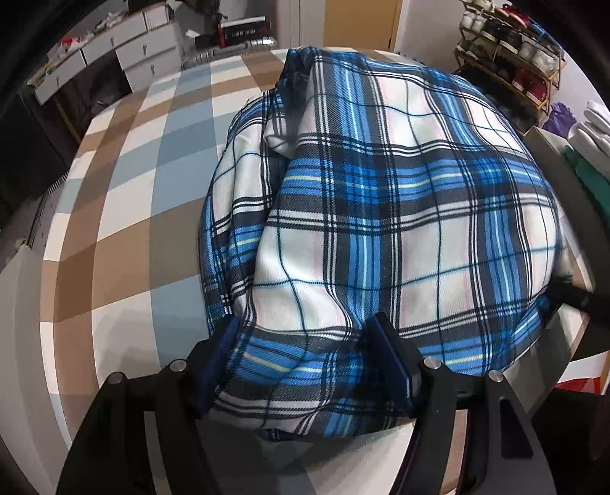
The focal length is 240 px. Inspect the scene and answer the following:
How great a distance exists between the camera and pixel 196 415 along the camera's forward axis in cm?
5.7

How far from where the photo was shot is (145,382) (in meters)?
0.06

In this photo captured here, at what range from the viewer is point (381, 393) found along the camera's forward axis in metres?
0.09

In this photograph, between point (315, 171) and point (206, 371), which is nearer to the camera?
point (206, 371)

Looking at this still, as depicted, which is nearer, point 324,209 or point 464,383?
point 464,383

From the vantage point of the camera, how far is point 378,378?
89 millimetres

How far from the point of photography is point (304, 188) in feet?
0.35

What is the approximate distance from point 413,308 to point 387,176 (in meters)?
0.07

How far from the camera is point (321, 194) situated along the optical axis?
0.11 metres

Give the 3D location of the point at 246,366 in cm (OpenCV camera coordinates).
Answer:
(-2.4, 4.3, 8.5)

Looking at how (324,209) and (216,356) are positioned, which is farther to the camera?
(324,209)

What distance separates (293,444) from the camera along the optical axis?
0.10 m

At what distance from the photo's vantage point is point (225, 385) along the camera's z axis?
0.264ft

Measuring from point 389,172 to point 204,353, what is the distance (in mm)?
122

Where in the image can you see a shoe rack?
(511, 50)

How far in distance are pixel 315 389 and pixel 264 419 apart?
0.081 ft

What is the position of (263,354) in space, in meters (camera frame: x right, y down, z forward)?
(-0.017, 0.038, 0.089)

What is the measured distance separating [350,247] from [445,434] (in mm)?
87
